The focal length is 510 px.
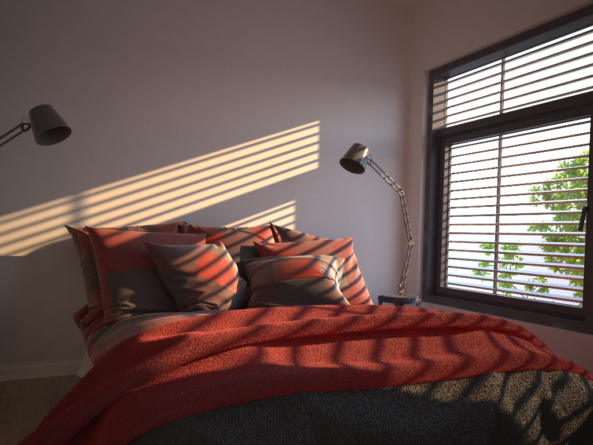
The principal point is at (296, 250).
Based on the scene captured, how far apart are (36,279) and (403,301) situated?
2.53 m

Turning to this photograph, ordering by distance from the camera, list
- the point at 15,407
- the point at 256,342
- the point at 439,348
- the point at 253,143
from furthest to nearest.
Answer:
the point at 253,143, the point at 15,407, the point at 439,348, the point at 256,342

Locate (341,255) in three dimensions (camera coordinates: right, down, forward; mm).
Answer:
(303, 34, 3467)

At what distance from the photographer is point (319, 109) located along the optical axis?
4.08m

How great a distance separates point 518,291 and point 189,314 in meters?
2.36

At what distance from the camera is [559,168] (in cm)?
334

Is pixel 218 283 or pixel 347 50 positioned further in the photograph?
pixel 347 50

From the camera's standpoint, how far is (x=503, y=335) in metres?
2.27

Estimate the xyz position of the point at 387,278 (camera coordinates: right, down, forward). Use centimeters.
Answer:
(79, 24, 444)

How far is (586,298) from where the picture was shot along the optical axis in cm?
303

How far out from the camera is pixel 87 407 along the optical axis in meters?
1.51

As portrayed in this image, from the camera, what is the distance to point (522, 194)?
11.8 ft

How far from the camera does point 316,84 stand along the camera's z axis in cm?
406

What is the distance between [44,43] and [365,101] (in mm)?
2402

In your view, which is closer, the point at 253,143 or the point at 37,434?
the point at 37,434

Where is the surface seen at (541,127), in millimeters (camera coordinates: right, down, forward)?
(1656, -830, 3462)

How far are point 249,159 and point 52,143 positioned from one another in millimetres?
1433

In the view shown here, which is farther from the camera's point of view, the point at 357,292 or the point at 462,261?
the point at 462,261

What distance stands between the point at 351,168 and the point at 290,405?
2.44 m

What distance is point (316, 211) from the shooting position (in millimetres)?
4110

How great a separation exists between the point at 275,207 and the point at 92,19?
1764mm

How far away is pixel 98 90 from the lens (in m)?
3.37

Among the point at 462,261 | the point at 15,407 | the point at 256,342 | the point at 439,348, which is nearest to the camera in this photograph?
the point at 256,342
